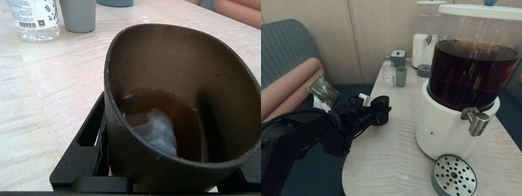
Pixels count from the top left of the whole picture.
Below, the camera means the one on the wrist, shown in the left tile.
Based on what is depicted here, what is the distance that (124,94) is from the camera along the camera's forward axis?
0.122 meters

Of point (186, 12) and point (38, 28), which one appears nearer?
point (38, 28)

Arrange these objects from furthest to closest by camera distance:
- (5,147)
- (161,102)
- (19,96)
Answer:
(19,96) → (5,147) → (161,102)

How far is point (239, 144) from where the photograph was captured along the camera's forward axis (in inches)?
3.10

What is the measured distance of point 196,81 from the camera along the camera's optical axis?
0.114m

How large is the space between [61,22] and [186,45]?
1.282ft

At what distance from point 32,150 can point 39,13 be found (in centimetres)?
25.9

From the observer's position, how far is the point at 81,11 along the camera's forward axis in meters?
0.361

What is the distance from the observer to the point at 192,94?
119mm

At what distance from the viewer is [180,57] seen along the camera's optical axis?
0.370 feet

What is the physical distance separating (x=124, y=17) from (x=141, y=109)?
42.7 centimetres

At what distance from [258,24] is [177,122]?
122.7cm

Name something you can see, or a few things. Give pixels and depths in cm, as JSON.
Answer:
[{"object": "cup", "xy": [183, 68], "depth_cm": 11.6}]

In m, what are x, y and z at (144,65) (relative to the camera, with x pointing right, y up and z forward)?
(0.010, 0.021, 0.116)

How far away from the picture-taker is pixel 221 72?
0.320 ft

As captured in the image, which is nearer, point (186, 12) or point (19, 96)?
point (19, 96)

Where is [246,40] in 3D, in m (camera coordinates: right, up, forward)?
(0.304, 0.150, 0.445)

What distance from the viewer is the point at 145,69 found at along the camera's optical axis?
0.387 feet
